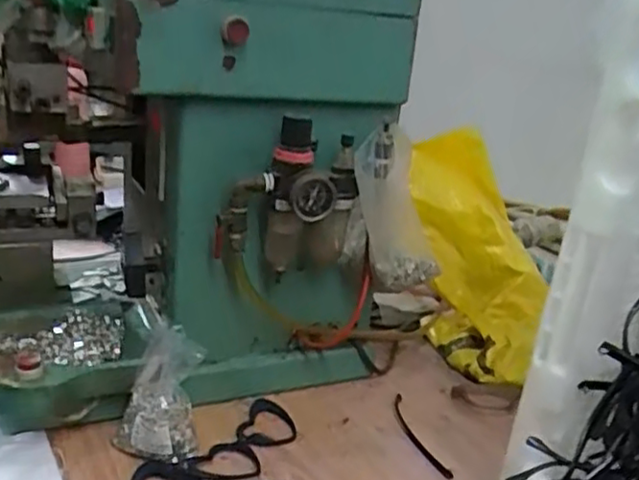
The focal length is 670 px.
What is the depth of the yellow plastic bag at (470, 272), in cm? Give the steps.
Opposite edges: (465, 127), (496, 383)
Physical span: about 32.0 cm
Span in pixels = sqrt((496 - 465)^2 + (383 - 127)^2) = 258 px
Depth = focal length * physical span / span in pixels = 670 * 32.0 / 258 = 83.1 cm
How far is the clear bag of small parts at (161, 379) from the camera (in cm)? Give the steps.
Opposite edges: (179, 326), (134, 454)
Physical span: about 12.2 cm
Span in pixels = sqrt((179 - 134)^2 + (454 - 326)^2) = 136 px
Depth = focal length * physical span / span in pixels = 670 * 12.2 / 136 = 60.1 cm
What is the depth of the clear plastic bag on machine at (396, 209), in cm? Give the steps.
Opposite edges: (374, 130), (409, 288)
Physical span: about 15.6 cm
Span in pixels = sqrt((409 - 374)^2 + (288 - 130)^2) = 162 px
Depth = focal length * physical span / span in pixels = 670 * 15.6 / 162 = 64.5 cm
